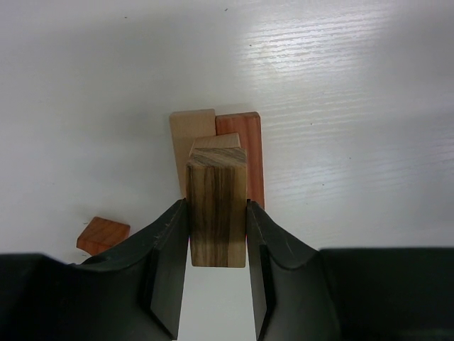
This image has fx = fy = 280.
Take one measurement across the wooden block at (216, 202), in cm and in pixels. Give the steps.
True size ~ 6.4 cm
Edges: (216, 148), (216, 266)
Size in pixels = 266 - 148 = 118 px
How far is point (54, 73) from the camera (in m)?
0.182
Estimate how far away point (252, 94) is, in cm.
18.9
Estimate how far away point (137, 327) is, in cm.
7.0
